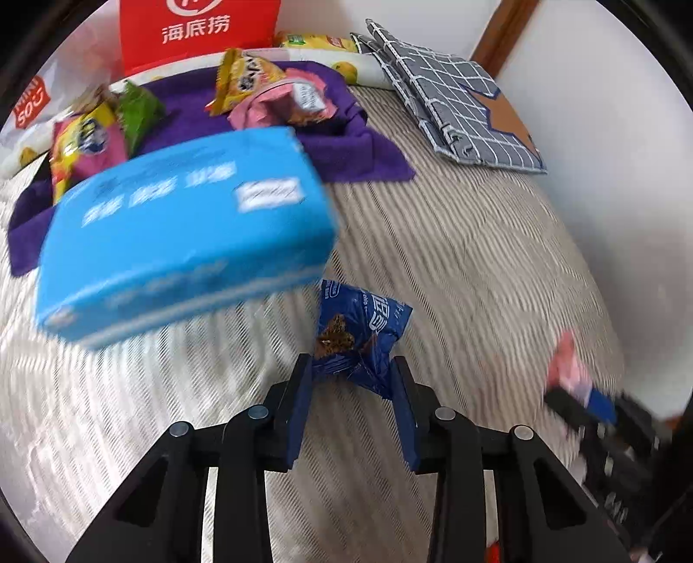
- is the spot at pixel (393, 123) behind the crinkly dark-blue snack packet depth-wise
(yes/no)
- Yes.
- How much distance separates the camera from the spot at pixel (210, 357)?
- Around 12.2cm.
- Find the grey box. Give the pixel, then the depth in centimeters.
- No grey box in this image.
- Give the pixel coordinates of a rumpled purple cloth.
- (346, 143)
